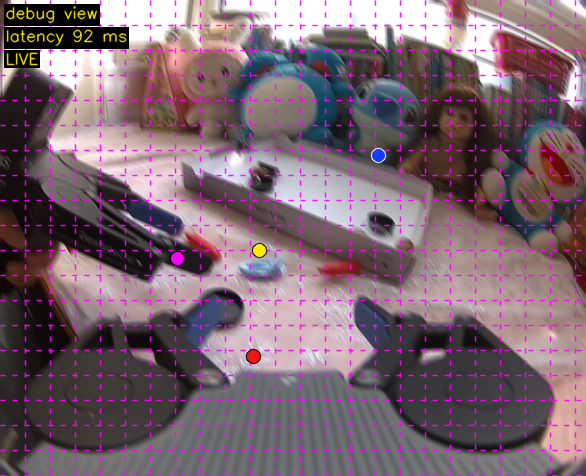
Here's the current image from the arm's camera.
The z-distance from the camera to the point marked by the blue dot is 467 millimetres.
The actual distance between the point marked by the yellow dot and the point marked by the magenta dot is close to 91 millimetres.
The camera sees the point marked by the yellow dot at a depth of 256 millimetres.
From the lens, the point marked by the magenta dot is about 181 millimetres away.
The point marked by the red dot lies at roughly 163 millimetres from the camera.
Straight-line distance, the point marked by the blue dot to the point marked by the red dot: 418 millimetres.
